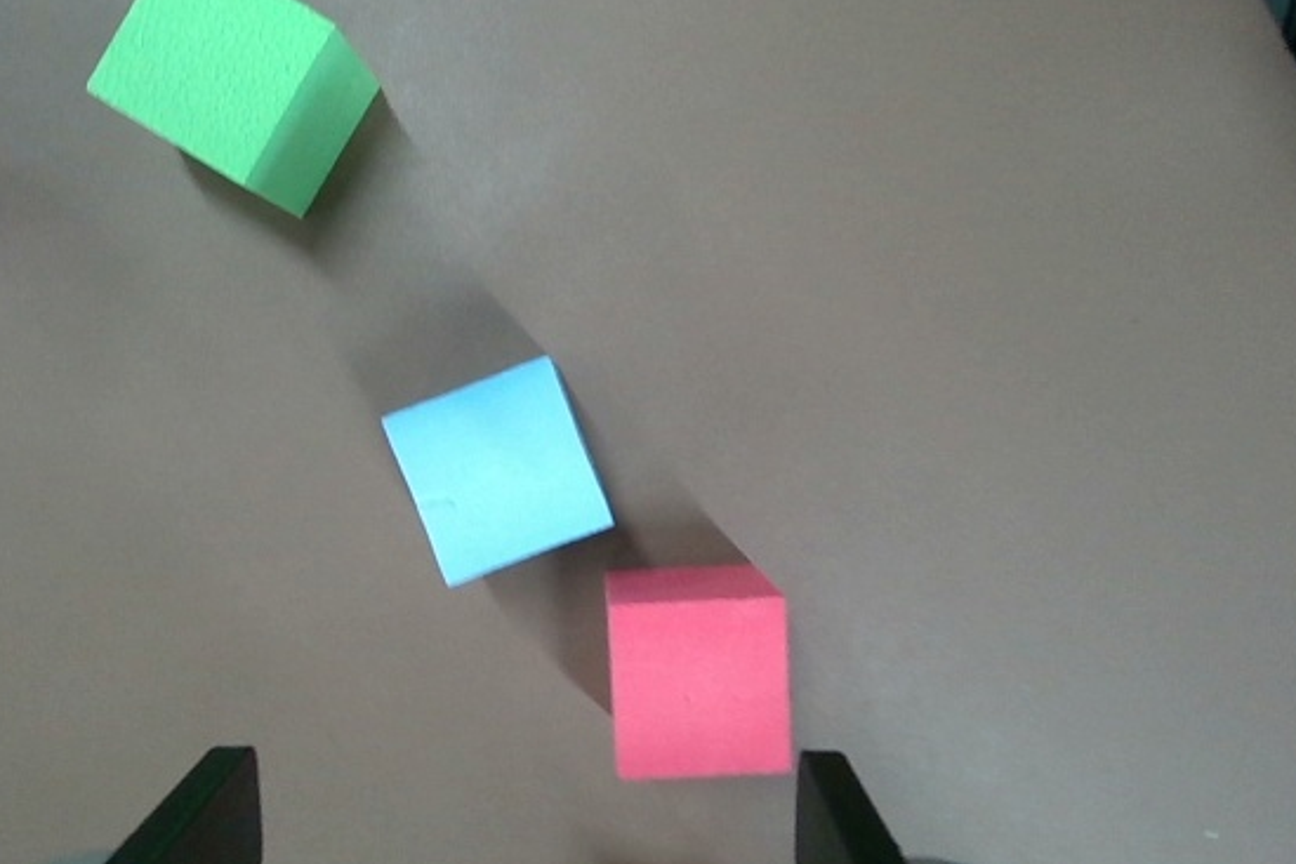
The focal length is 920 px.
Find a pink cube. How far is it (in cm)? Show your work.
Location: (696, 634)
Endpoints: (610, 676), (789, 668)
Apparent size = √((789 - 610)² + (676 - 668)²) = 179 px
Actual size ≈ 6.1 cm
Distance = focal length × actual size / apparent size = 920 × 6.1 / 179 = 31.4 cm
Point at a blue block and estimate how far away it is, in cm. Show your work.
Location: (496, 464)
Endpoints: (465, 388), (530, 557)
Apparent size = √((530 - 465)² + (557 - 388)²) = 181 px
Actual size ≈ 6.0 cm
Distance = focal length × actual size / apparent size = 920 × 6.0 / 181 = 30.5 cm
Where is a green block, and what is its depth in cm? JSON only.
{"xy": [217, 60], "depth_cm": 29.1}
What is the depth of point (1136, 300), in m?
0.357
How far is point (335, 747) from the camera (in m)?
0.371
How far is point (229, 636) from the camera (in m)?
0.367
